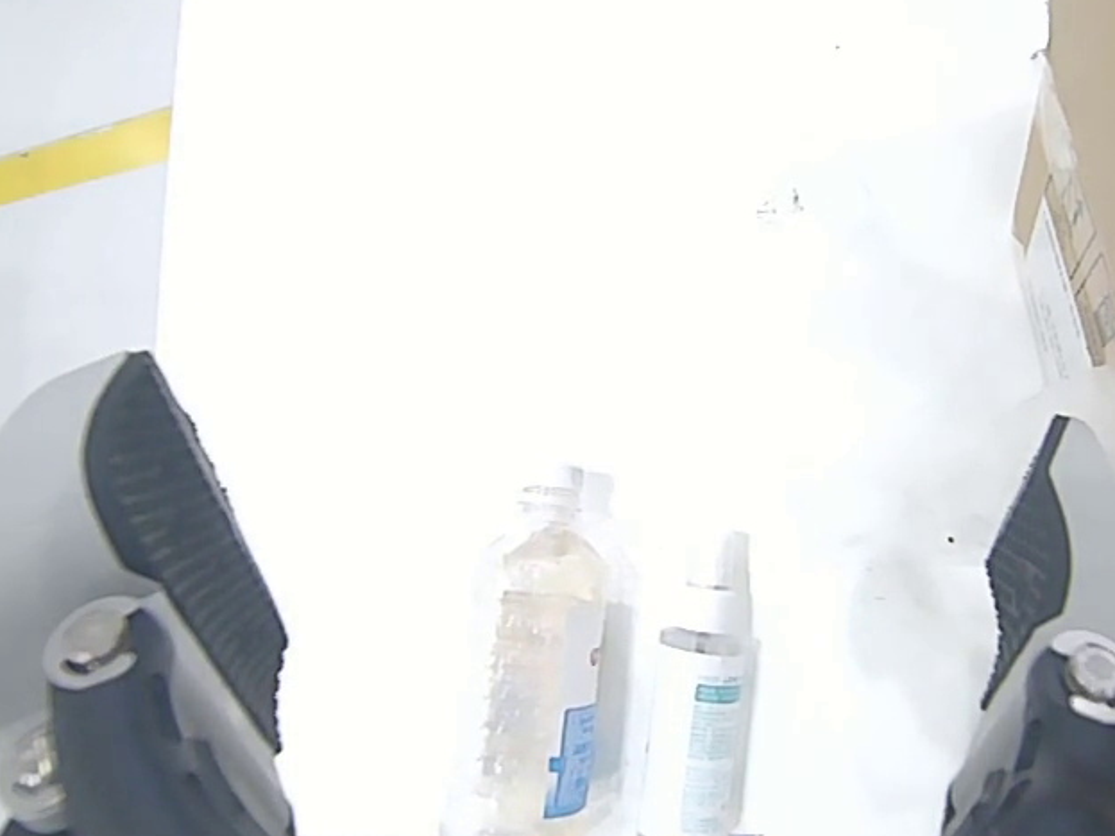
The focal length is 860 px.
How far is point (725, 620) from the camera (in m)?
0.38
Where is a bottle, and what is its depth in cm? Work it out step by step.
Location: (527, 740)
Edges: (483, 660), (598, 681)
Apparent size = sqrt((598 - 483)**2 + (681 - 660)**2) = 117 px
Real size ~ 5.6 cm
Depth = focal length * real size / apparent size = 860 * 5.6 / 117 = 41.2 cm
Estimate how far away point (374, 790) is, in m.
0.45
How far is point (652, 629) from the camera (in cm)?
40.4
